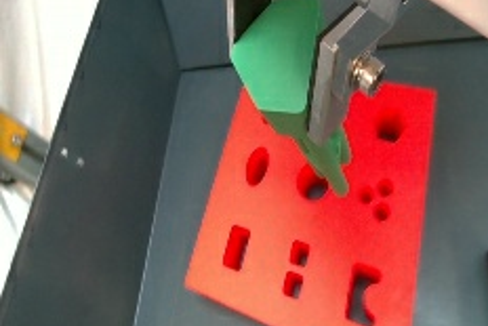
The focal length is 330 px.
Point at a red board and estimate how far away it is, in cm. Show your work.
Location: (329, 274)
Edges: (208, 213), (419, 236)
Size in the image = √((419 - 208)² + (236 - 213)²) = 212 px
Real size ≈ 22.7 cm
Depth = focal length · real size / size in the image = 330 · 22.7 / 212 = 35.3 cm
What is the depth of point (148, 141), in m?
0.473
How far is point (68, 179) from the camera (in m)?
0.370
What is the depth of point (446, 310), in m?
0.333
